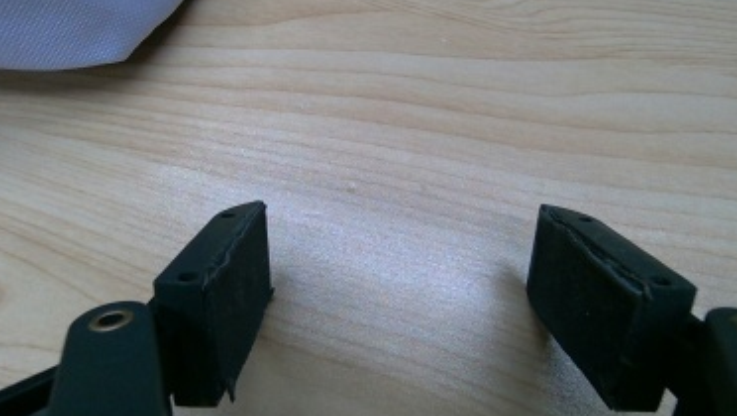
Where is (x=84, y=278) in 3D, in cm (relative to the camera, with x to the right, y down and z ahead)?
(-7.0, 1.7, 10.4)

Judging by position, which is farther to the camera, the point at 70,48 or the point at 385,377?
the point at 70,48

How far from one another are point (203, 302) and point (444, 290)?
6.0 centimetres

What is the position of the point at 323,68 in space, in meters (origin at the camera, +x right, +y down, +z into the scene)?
(-0.015, -0.045, 0.141)

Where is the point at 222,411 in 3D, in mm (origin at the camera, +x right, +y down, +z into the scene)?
(-31, 43, 89)

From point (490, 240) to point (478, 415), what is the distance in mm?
42

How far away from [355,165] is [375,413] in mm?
64

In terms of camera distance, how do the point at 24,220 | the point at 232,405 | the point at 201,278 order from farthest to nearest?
1. the point at 24,220
2. the point at 232,405
3. the point at 201,278

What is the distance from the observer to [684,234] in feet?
0.37

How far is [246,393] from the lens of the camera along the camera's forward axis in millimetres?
91

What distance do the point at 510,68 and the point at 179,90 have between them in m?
0.11

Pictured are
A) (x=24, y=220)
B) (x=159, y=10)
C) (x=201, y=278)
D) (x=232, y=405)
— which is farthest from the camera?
(x=159, y=10)

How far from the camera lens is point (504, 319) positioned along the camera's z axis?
10.0cm

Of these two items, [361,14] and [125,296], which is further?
[361,14]

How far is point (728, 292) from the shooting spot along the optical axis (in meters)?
0.10

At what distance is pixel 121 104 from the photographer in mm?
133

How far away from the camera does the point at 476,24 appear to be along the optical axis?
15.3 centimetres

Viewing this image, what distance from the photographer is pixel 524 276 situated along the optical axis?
0.345 feet

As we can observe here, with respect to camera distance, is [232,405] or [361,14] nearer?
[232,405]

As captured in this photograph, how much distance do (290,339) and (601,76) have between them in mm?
126

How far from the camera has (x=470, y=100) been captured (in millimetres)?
135

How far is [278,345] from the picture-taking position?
96 mm

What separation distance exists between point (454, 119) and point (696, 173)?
0.07m
